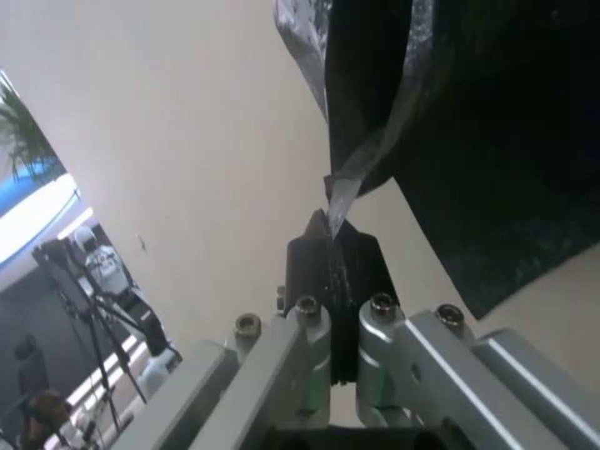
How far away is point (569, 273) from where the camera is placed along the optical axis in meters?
0.358

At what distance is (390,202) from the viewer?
0.468 meters

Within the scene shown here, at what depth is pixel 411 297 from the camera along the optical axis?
510 mm

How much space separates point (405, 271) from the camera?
499 mm

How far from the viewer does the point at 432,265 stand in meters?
0.467

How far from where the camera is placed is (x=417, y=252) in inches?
18.72

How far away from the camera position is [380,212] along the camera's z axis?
48.6 centimetres
